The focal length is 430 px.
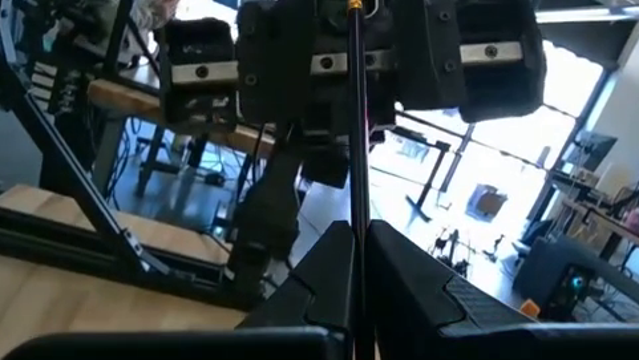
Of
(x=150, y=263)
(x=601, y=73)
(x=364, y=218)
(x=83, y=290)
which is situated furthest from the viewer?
(x=601, y=73)

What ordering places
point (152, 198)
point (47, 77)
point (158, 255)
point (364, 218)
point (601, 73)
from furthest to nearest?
point (601, 73)
point (152, 198)
point (47, 77)
point (158, 255)
point (364, 218)

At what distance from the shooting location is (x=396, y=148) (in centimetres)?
479.2

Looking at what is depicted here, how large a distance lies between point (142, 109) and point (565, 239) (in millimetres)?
3111

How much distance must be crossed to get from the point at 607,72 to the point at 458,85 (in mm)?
5288

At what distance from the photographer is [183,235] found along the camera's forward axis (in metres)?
0.69

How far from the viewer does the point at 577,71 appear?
176.31 inches

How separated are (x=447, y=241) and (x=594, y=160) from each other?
1976 millimetres

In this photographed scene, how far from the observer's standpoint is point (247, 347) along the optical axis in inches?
1.37

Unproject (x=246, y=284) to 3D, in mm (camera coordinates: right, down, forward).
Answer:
(-96, 138, 575)

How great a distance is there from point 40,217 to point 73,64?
1.12 m

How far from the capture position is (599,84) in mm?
4446

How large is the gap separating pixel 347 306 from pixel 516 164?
5.09 m

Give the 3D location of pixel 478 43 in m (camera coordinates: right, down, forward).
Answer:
(0.081, -0.069, 0.214)

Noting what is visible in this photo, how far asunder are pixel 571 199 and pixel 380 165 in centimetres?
198.0

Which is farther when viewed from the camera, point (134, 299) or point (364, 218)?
point (134, 299)

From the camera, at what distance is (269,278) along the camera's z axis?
0.58m

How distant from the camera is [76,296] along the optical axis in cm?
49.4

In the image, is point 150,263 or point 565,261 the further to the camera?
point 565,261

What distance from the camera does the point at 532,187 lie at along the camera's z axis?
182.26 inches

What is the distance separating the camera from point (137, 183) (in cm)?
270.8

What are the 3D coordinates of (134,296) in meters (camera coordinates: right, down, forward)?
(-0.225, 0.142, 0.532)

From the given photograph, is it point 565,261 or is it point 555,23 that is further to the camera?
point 555,23
